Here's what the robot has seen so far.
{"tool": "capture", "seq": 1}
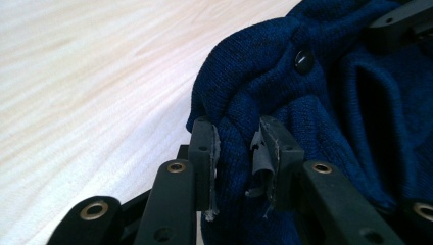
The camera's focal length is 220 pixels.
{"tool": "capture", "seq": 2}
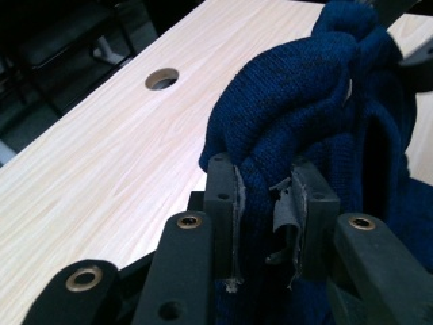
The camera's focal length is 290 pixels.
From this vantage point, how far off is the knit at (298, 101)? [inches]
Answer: 3.5
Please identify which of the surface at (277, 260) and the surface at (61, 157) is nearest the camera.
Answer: surface at (277, 260)
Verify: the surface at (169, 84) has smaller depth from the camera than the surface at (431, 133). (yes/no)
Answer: No
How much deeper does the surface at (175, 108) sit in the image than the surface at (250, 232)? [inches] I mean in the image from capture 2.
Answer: 11.5
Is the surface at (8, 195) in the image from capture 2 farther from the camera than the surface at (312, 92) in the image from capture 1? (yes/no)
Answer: Yes
